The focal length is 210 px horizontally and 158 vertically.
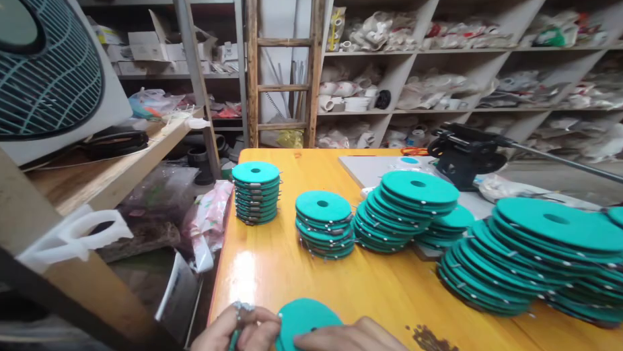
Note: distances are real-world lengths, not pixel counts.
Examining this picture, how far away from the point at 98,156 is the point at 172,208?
316 millimetres

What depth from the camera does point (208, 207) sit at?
1.430 feet

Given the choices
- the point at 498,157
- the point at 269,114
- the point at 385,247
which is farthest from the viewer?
the point at 269,114

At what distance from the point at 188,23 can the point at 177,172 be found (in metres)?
0.487

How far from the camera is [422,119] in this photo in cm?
195.1

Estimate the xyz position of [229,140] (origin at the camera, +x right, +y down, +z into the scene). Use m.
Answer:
(-0.554, -0.316, 1.369)

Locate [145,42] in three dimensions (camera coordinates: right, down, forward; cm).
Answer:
(-76.2, -83.2, 76.1)

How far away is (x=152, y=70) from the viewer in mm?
887

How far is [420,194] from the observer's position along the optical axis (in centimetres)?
29.7

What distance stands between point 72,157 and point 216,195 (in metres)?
0.297

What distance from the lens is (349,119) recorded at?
1705mm

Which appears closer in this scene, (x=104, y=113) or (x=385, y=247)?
(x=104, y=113)

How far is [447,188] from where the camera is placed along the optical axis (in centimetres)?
31.9

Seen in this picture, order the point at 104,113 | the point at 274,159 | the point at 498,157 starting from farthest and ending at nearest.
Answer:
the point at 274,159 → the point at 498,157 → the point at 104,113

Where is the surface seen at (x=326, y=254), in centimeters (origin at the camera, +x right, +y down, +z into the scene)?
(1.7, 15.2, 35.2)

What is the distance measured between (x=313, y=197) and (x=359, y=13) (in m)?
1.693

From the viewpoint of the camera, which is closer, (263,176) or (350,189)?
(263,176)

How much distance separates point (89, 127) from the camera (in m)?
0.209

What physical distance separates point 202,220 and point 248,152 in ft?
1.174

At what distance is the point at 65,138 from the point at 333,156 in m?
0.629

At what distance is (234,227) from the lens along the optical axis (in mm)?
384

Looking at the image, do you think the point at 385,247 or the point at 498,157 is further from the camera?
the point at 498,157

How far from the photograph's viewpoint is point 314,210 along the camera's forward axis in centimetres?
32.9
